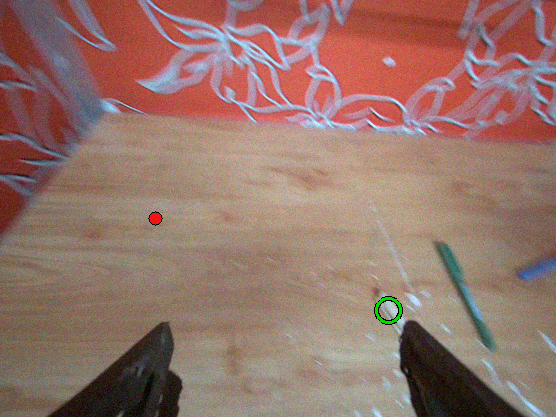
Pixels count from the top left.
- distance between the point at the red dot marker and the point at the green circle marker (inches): 14.2
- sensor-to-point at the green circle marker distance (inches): 12.1
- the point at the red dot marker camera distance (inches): 14.6
